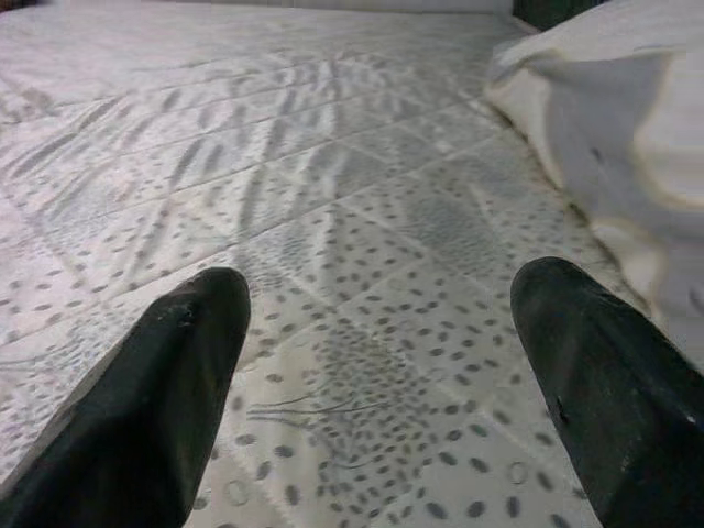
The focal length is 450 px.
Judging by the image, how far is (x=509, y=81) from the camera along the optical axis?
0.53 m

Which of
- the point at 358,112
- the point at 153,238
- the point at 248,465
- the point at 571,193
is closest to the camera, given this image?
the point at 248,465

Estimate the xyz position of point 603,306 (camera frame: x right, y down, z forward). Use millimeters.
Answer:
(41, 7, 75)

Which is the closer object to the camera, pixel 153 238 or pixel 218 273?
pixel 218 273

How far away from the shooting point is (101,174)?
0.41m

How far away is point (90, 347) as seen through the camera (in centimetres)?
25.2

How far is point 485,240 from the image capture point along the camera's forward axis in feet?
1.21

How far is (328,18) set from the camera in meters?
1.11

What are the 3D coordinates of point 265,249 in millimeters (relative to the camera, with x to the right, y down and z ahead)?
(-66, -11, 333)

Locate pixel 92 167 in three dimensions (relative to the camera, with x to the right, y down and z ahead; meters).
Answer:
(-0.246, -0.090, 0.422)

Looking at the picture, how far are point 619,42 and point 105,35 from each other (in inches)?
34.73

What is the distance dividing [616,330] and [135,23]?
113.9 cm

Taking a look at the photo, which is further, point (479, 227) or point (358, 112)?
point (358, 112)

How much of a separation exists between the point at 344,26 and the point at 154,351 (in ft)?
3.65

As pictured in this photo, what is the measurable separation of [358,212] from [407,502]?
24.0cm

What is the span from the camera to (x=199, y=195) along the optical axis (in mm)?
391

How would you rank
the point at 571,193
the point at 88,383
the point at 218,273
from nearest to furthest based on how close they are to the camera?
the point at 88,383 < the point at 218,273 < the point at 571,193

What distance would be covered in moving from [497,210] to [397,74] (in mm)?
423

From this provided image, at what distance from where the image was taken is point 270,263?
0.32 meters

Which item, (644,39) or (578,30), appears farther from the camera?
(578,30)

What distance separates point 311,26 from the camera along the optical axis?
101.2cm

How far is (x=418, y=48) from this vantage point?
88.8 cm

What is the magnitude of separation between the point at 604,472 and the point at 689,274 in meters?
0.25
